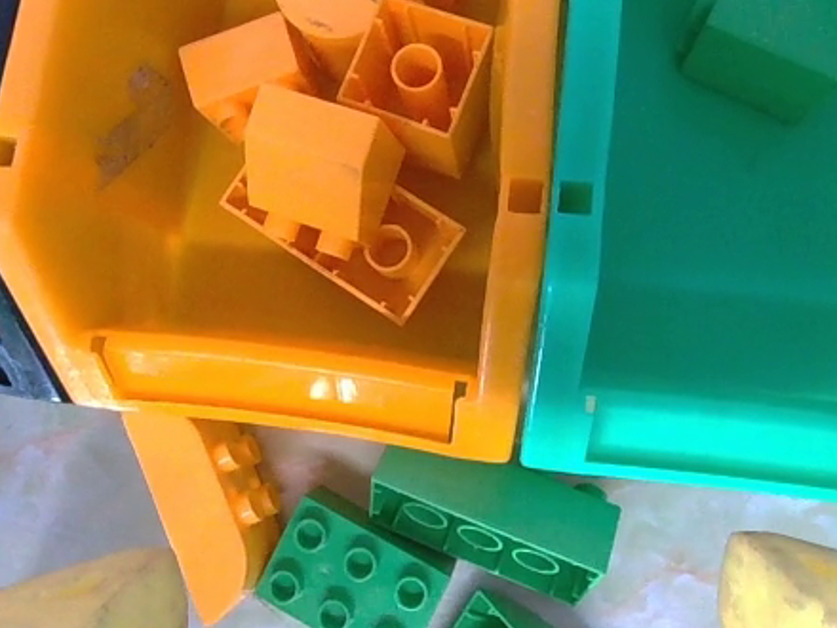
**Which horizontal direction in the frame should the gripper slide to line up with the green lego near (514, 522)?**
right

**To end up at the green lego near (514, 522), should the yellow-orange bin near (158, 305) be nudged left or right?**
right

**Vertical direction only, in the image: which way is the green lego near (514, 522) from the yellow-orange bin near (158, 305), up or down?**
down

